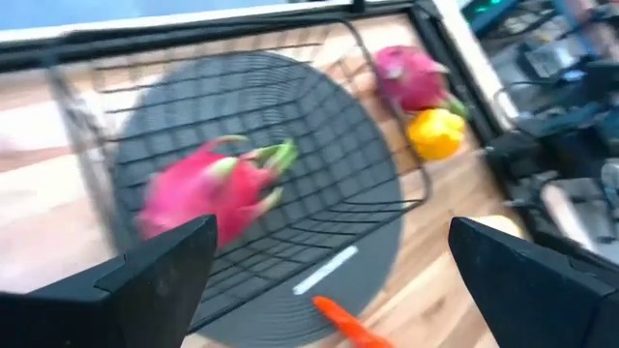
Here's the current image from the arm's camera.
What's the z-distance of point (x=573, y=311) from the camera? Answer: 0.064 m
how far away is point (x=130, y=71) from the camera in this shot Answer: 0.353 m
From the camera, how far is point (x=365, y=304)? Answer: 0.396 m
